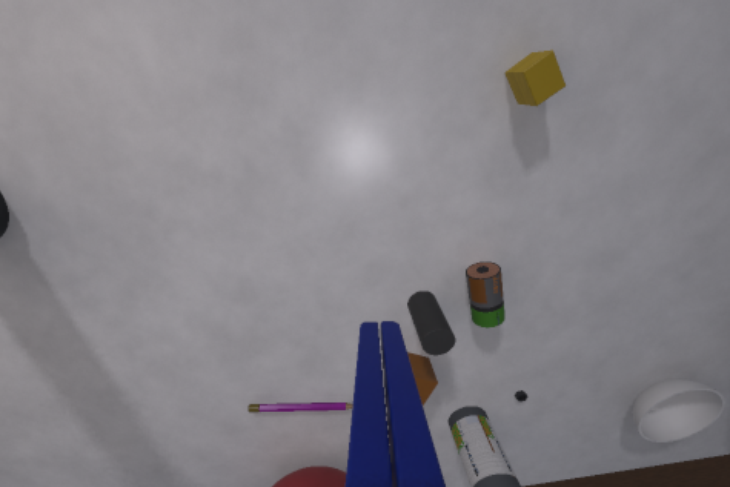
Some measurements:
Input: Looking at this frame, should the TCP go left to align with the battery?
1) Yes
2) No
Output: 2
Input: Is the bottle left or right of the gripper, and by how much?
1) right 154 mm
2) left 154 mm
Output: 1
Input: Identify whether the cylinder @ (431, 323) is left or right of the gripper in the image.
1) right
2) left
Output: 1
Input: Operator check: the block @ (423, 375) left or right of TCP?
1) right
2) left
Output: 1
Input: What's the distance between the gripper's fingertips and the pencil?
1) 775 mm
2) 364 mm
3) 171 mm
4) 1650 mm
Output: 2
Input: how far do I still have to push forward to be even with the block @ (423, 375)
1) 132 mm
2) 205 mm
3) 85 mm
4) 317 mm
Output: 1
